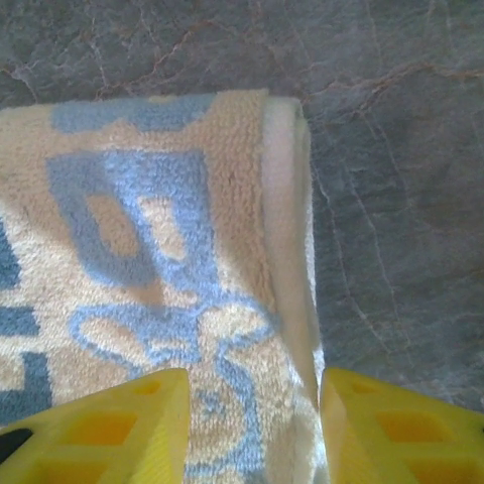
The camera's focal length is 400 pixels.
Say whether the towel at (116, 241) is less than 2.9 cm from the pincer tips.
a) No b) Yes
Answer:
a)
